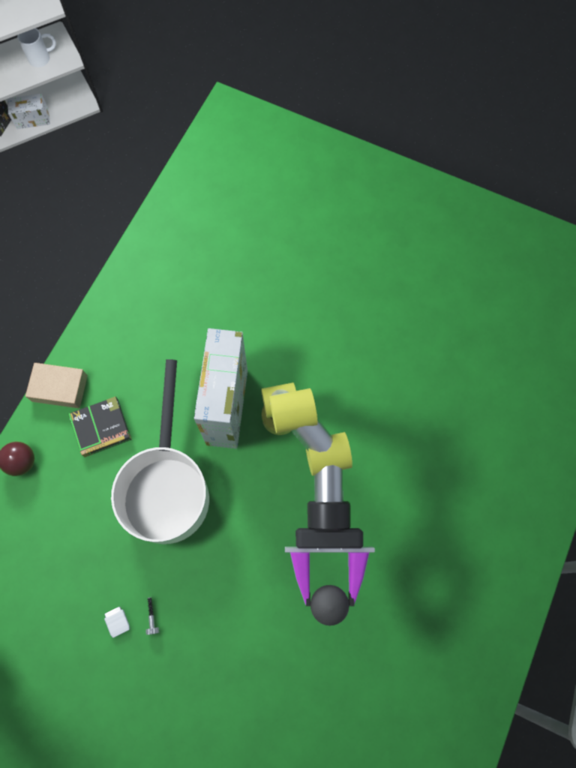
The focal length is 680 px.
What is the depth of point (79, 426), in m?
1.338
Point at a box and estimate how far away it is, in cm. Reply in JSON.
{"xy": [56, 385], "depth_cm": 134.8}
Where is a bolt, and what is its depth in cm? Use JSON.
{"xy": [151, 619], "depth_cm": 124.0}
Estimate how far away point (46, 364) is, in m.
1.361
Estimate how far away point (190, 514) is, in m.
1.311
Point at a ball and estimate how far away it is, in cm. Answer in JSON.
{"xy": [16, 458], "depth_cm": 127.8}
